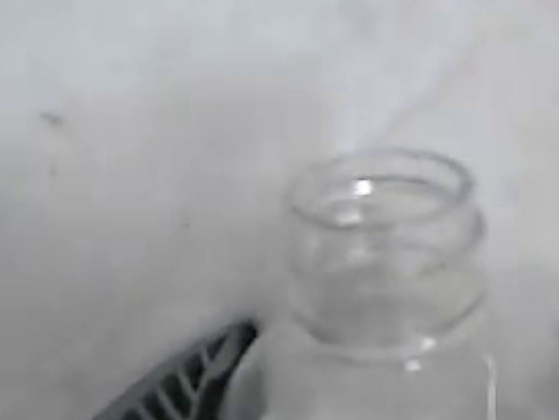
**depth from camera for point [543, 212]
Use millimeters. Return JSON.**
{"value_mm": 135}

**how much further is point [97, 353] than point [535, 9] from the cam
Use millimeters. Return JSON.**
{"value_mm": 28}

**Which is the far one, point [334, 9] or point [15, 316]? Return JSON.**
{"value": "point [15, 316]"}

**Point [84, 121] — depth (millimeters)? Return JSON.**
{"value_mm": 139}

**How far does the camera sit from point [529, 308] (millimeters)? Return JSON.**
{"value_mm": 141}

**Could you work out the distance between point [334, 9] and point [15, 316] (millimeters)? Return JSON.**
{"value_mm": 72}

